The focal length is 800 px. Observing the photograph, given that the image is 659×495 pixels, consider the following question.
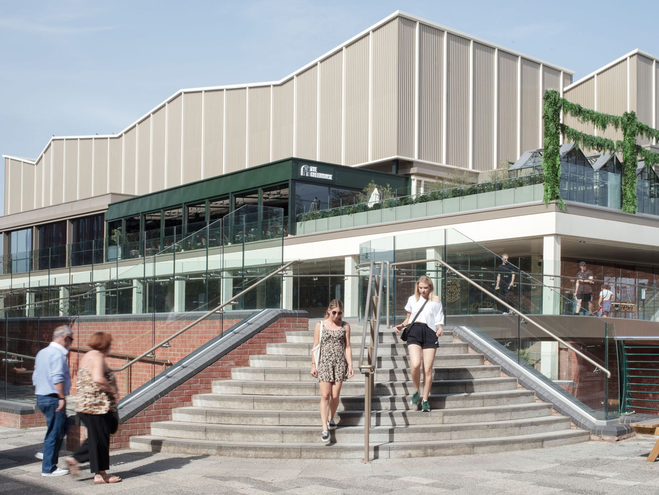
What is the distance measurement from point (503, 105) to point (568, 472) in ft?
109

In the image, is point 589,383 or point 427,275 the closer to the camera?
point 589,383

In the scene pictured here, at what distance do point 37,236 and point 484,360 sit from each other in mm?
46921

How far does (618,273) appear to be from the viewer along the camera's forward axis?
2526cm

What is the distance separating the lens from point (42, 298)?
2050cm

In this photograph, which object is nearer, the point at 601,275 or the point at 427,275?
the point at 427,275

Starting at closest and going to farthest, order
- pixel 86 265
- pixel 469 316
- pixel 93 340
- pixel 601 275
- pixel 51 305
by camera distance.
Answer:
pixel 93 340 → pixel 469 316 → pixel 51 305 → pixel 601 275 → pixel 86 265

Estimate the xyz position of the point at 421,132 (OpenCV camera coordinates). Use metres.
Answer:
(4.14, -5.20, 35.91)

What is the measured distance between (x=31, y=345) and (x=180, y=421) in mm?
8011

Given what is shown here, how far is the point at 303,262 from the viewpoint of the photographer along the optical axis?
14081 millimetres

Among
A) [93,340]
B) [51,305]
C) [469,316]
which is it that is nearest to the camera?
[93,340]

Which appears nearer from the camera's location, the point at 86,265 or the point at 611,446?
the point at 611,446

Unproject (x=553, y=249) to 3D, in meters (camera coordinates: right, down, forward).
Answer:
(6.64, 0.05, 23.49)

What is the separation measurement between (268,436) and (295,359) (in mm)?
2149

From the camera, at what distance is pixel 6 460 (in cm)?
929

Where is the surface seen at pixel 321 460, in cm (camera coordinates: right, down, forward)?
(-9, 241, 902)

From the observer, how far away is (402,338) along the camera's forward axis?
10299 mm

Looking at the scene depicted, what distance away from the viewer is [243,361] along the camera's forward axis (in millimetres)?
11632

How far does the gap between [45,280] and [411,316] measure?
19.8 m

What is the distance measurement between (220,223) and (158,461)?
21.9 feet

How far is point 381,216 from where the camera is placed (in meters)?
28.5

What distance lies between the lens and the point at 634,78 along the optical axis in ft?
128

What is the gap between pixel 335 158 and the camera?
126 ft
